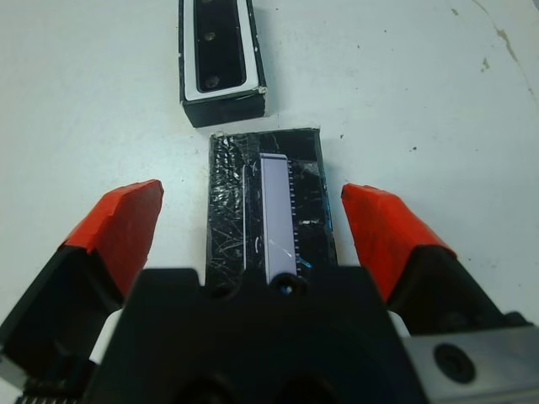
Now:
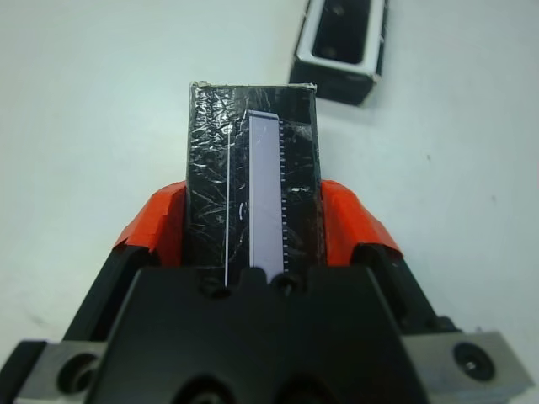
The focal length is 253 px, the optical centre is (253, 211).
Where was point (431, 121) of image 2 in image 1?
[334, 101]
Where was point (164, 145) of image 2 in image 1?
hidden
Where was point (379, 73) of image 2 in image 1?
[263, 84]
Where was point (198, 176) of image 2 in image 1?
moved
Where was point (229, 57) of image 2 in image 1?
[134, 117]
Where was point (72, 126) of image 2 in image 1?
[19, 241]
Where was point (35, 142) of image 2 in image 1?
out of view
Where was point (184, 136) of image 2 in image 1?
hidden
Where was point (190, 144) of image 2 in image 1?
moved
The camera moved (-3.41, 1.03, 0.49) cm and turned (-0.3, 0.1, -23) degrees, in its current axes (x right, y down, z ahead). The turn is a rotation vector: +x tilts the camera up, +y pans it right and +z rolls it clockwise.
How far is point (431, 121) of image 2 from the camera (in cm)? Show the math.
Match in image 1: (334, 101)
Lens distortion: small
Corrected for the turn = (334, 101) rotated by (0.3, -0.1, 23) degrees = (371, 140)
Parallax in x = 371 − 431 = -60 px
Pixels from centre = 371 − 253 = 118 px
Depth = (focal length × move right − pixels from centre × move ahead) ÷ parallax = (253 × (-3.41) − 118 × 0.49) ÷ (-60) = (-862.73 − 57.82) ÷ (-60) = -920.55 ÷ (-60) = 15.3 cm
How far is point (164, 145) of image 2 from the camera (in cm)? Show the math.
Match in image 1: hidden, so can't triangulate
Depth by eye ≈ 14.6 cm
